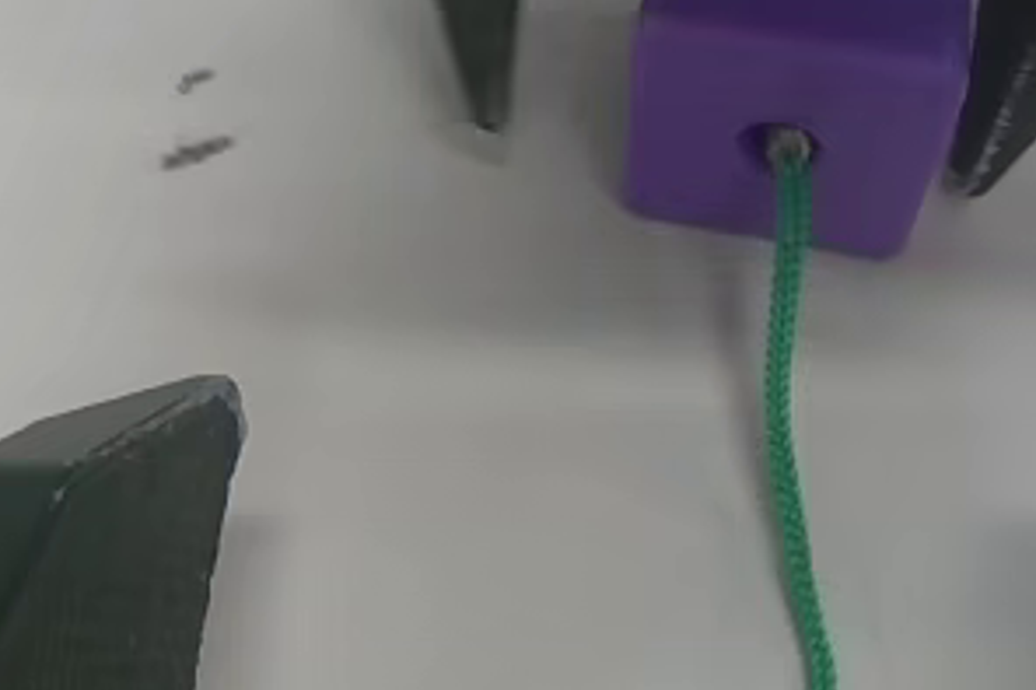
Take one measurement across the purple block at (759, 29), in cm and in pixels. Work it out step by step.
Physical span: about 2.7 cm
Endpoints: (644, 10), (965, 65)
Span in pixels = sqrt((965 - 644)^2 + (65 - 10)^2) = 326 px
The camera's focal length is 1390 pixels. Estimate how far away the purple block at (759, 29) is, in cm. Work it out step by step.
Depth = focal length * physical span / span in pixels = 1390 * 2.7 / 326 = 11.5 cm
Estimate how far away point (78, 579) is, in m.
0.073
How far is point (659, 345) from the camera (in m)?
0.132
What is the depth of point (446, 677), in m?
0.116
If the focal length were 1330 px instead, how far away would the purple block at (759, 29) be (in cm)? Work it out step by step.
Depth = focal length * physical span / span in pixels = 1330 * 2.7 / 326 = 11.0 cm
